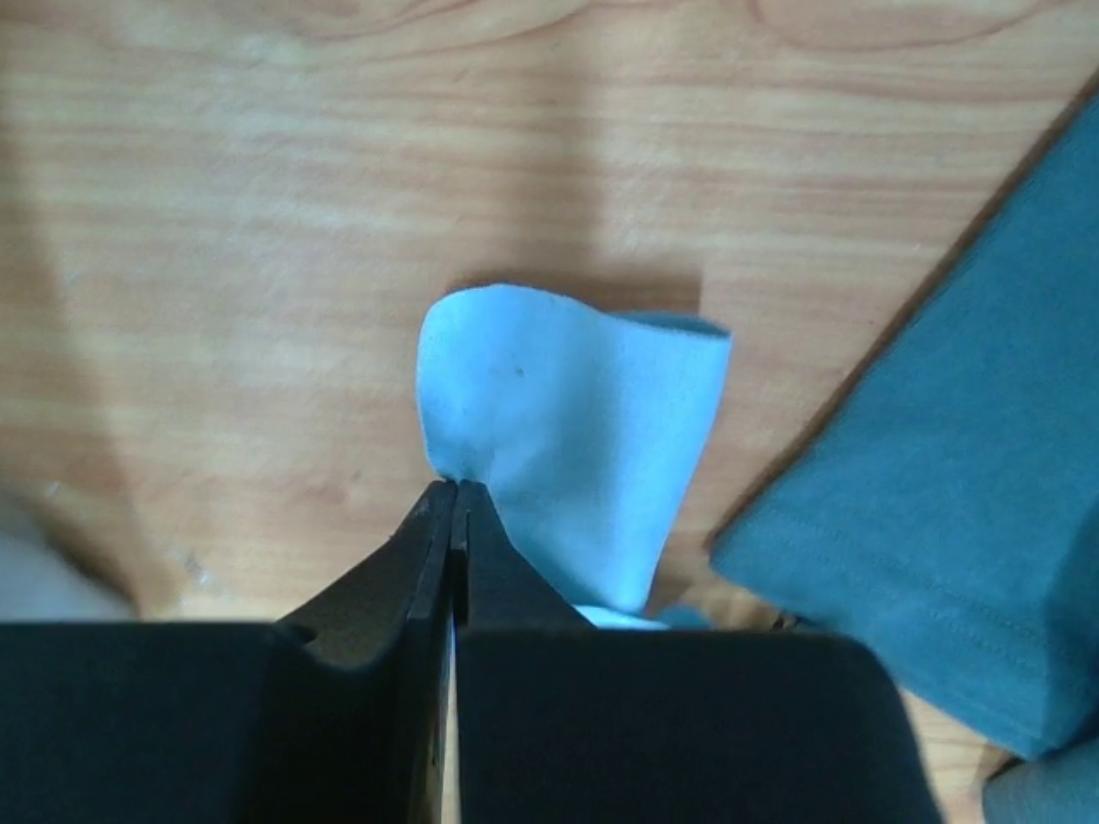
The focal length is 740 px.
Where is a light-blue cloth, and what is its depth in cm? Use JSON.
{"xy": [567, 390], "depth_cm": 14.3}
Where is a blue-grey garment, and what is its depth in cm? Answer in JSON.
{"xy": [983, 531], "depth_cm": 15.6}
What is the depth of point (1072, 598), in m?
0.163
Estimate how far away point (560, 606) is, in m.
0.086
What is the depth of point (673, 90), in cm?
12.1
